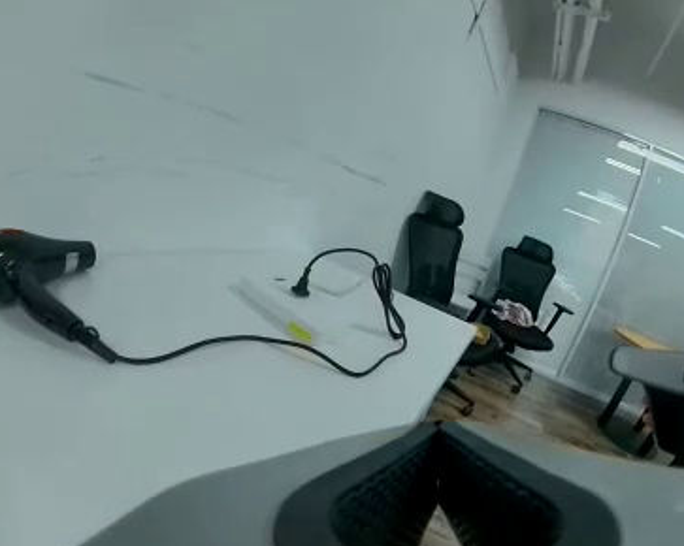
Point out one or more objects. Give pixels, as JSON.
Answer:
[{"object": "dryer", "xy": [16, 262]}]

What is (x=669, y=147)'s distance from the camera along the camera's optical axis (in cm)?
126.4

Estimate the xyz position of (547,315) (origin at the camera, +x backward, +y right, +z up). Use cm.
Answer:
(-204.0, 177.9, -38.3)

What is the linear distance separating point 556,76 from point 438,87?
181.5 centimetres

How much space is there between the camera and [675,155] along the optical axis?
48.59 inches

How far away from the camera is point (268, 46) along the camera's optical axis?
59.0cm

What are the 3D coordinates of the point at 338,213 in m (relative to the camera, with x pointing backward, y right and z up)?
(-1.050, -0.018, 0.214)

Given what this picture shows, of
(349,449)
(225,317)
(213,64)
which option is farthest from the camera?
(213,64)

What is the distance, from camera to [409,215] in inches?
58.82

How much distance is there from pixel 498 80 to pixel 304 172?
190.9 centimetres

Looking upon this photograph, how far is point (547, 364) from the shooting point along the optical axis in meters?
2.049

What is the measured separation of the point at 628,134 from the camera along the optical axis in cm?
149.3

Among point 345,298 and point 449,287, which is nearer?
point 345,298

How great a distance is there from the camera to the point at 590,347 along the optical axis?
1.803 m

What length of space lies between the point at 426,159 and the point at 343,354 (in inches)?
49.70

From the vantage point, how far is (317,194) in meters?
0.932

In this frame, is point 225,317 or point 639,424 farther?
point 639,424

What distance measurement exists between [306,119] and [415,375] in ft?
2.363
